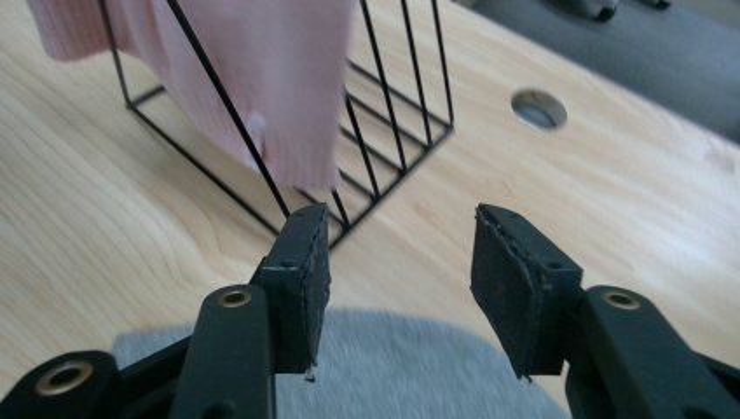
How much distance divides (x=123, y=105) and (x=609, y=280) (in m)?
0.365

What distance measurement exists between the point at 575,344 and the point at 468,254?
17.8 cm

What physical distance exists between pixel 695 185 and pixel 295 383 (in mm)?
332

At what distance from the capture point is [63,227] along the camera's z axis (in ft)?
0.743

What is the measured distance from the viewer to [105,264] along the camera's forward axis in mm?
217

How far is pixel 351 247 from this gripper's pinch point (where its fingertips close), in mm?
130

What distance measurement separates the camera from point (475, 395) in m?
0.197

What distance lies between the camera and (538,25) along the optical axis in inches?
57.00

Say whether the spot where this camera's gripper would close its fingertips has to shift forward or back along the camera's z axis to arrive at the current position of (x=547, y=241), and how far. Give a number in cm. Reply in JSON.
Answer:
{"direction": "back", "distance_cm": 3.2}

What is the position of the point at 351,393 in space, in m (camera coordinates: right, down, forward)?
(-0.009, 0.094, 0.192)

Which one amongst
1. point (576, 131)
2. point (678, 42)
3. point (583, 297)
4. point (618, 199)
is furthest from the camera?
point (678, 42)

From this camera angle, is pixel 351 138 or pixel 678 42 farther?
pixel 678 42

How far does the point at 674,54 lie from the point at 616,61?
271 mm

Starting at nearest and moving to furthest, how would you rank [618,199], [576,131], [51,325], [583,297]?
[583,297]
[51,325]
[618,199]
[576,131]

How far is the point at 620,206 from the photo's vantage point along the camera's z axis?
0.280m

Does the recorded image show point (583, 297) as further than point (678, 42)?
No

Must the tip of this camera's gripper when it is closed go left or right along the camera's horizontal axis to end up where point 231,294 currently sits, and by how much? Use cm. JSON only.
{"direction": "left", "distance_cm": 3.4}

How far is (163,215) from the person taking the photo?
0.780ft

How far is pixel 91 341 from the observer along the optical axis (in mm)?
196

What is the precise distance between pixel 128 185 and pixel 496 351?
0.249 metres

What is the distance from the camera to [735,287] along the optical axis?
0.834 ft

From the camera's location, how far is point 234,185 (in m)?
0.254

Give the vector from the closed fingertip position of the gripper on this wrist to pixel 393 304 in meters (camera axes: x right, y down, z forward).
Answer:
(0.005, 0.050, 0.111)

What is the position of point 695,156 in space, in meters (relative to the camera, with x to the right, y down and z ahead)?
(0.274, -0.045, 0.317)

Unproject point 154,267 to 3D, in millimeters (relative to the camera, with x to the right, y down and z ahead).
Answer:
(-125, 34, 220)

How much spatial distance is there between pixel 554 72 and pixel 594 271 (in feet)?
0.664
